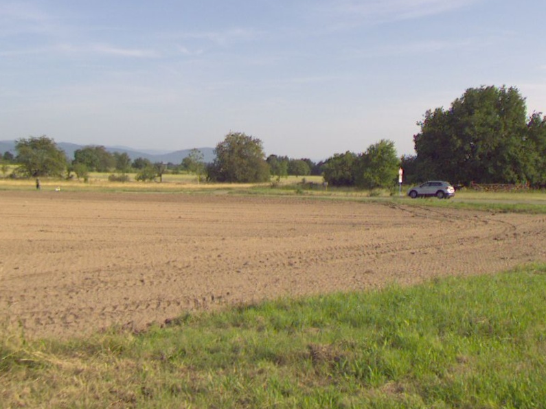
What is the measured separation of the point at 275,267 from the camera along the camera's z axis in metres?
13.9

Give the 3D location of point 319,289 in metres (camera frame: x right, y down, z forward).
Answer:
(0.72, 1.30, 10.94)

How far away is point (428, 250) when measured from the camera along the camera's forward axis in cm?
1731

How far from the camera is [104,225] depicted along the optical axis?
85.1 feet

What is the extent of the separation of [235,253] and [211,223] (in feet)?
35.0

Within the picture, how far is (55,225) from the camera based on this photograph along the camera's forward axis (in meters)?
25.6

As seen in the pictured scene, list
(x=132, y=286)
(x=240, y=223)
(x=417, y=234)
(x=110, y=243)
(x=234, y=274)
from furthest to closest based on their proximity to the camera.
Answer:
(x=240, y=223) > (x=417, y=234) > (x=110, y=243) > (x=234, y=274) > (x=132, y=286)

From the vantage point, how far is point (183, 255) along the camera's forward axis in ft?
52.9

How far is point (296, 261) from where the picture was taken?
14.8 m

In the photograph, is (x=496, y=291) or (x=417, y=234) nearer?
(x=496, y=291)

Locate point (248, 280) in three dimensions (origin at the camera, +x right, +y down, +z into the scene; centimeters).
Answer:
(-47, 135, 1264)

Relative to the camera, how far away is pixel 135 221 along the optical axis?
91.2 feet

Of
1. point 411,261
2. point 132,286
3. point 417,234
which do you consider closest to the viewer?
point 132,286

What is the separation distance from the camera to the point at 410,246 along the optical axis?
18299mm

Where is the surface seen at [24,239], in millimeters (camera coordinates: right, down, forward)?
(-7316, 991, 19809)

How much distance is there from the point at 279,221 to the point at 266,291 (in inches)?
630

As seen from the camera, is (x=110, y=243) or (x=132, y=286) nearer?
(x=132, y=286)

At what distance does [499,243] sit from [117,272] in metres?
11.3

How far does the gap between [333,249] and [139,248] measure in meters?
4.97

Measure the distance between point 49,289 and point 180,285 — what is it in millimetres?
2168

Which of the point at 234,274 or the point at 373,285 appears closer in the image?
the point at 373,285

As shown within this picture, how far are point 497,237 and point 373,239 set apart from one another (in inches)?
146

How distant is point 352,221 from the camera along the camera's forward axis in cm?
2871
